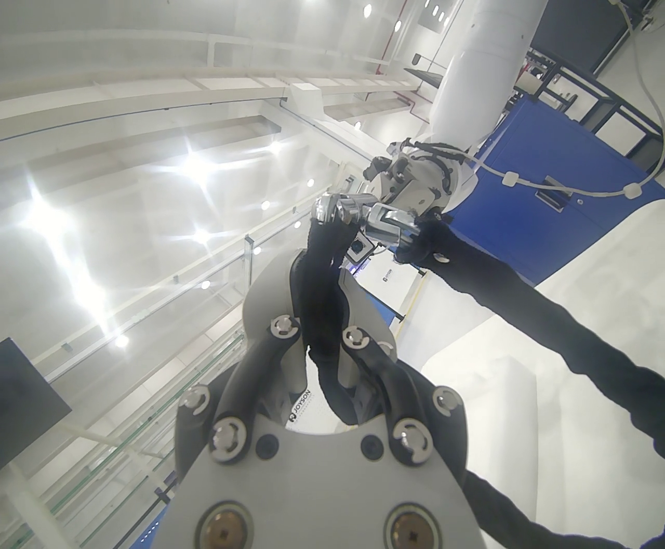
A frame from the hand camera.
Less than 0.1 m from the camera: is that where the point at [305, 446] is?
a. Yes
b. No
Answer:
a.
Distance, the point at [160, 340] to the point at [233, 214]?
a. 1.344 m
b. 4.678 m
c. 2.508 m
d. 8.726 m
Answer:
c.
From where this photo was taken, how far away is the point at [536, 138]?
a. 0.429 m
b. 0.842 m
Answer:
b.
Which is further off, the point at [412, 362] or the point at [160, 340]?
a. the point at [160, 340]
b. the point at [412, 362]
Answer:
a.
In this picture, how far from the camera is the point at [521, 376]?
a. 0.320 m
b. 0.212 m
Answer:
a.
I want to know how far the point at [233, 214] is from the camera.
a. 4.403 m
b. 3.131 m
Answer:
a.
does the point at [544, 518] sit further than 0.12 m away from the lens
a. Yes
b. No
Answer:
a.
